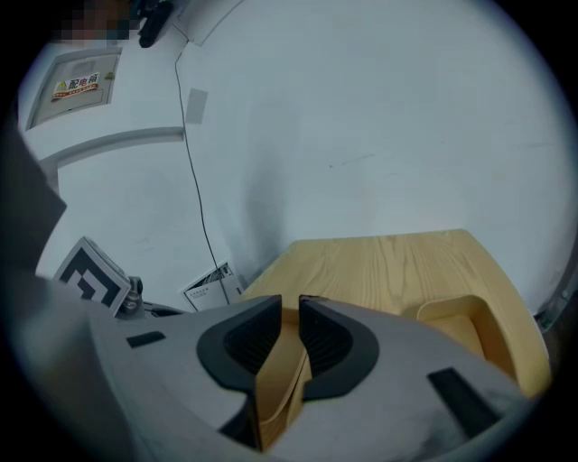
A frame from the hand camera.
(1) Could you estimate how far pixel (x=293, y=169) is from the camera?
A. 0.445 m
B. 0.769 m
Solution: A
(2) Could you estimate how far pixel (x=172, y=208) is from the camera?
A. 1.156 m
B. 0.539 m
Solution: B
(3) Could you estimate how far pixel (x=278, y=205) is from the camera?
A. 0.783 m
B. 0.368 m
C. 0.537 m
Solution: C
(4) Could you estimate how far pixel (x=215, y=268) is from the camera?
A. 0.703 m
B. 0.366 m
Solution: A
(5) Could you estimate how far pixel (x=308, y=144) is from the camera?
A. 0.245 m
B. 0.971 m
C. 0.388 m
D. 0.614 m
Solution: C
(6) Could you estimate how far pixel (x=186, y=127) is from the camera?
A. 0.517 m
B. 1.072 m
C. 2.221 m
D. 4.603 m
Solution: A
